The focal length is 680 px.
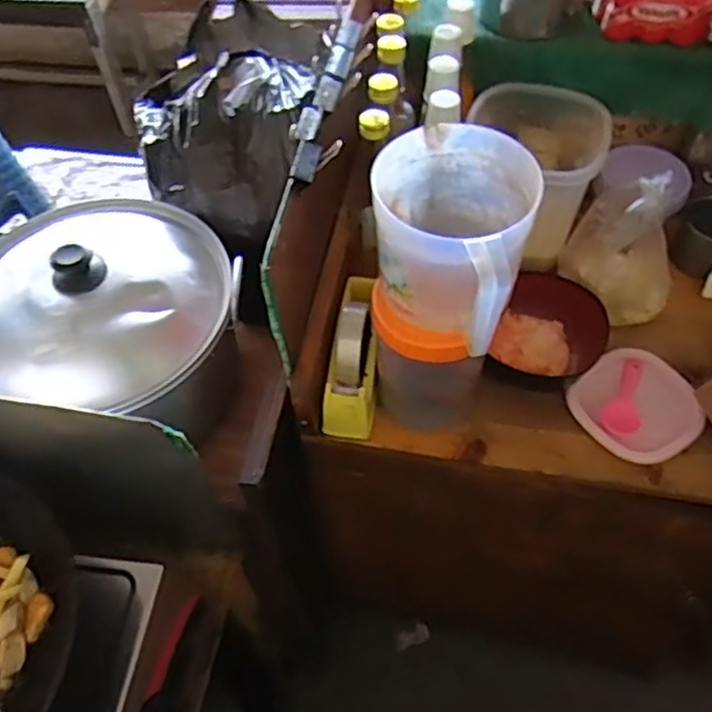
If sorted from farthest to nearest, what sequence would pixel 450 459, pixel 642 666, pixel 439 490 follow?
pixel 642 666 → pixel 439 490 → pixel 450 459

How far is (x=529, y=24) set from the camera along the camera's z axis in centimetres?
88.3

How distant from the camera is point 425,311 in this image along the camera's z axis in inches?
24.97

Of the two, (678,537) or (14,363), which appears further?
(678,537)

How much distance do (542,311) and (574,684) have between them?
87.1cm

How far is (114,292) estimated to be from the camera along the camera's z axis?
0.75 metres

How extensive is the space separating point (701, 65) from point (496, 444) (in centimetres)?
54.9

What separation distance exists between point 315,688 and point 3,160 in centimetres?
115.1

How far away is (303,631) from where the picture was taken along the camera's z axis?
1.30 metres

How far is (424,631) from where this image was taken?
1.44 m

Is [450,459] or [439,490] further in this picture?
[439,490]

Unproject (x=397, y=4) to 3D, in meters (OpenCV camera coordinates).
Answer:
(0.051, -0.433, 0.842)

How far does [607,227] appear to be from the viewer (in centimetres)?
80.7

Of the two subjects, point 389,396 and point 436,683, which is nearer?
point 389,396

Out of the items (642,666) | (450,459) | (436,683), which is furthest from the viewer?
(436,683)

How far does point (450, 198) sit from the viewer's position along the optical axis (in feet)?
2.26

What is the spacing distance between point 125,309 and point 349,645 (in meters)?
1.00

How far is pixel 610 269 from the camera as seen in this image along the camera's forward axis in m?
0.81

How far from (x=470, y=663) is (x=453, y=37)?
3.920 feet

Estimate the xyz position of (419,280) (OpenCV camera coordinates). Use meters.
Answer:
(0.056, -0.066, 0.602)

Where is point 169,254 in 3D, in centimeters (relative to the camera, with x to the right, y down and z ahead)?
(-22.4, -12.2, 81.8)

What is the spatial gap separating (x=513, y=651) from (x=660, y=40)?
112.7 cm

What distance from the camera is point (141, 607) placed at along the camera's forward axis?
72.1 centimetres
